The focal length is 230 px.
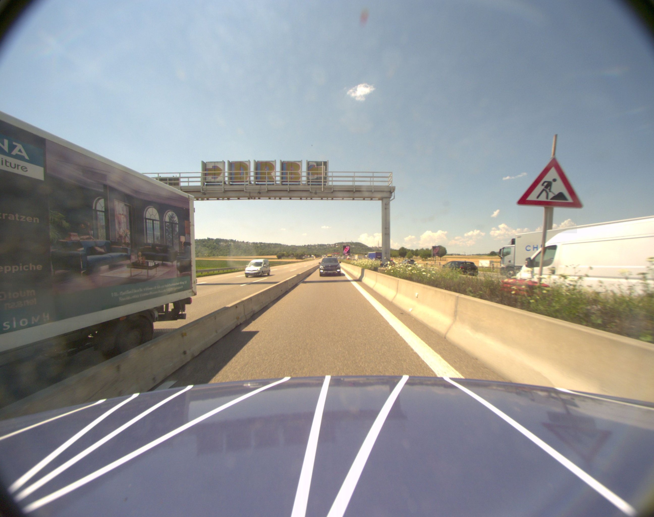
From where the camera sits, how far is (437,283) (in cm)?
827

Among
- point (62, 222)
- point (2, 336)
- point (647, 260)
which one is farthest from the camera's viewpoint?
point (647, 260)

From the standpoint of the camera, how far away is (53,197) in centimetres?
255

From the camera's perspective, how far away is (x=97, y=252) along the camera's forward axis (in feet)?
9.92

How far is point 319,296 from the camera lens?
34.5 ft

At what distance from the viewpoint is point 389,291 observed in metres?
8.76

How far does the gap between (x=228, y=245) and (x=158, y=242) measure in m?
2.77

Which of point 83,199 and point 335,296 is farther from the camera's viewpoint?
point 335,296

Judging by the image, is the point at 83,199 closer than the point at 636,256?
Yes

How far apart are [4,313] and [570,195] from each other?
8.47m

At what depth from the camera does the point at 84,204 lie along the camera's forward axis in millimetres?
2897

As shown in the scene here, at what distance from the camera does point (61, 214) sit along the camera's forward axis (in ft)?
8.67

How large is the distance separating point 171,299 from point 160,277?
0.50 meters

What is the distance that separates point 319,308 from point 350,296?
2585 mm

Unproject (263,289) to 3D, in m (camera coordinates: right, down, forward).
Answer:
(-3.75, 1.66, 13.31)

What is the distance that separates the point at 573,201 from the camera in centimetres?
459

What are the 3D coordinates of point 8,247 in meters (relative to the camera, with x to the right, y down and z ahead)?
(-3.06, -0.13, 2.19)

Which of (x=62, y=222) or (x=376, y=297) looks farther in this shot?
(x=376, y=297)

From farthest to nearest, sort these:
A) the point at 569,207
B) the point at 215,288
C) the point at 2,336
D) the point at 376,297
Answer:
the point at 215,288
the point at 376,297
the point at 569,207
the point at 2,336

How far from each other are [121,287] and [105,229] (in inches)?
33.4

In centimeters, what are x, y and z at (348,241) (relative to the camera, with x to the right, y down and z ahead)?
(498, -476, 5594)

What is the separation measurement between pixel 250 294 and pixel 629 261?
12635 mm

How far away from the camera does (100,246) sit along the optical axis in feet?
10.1
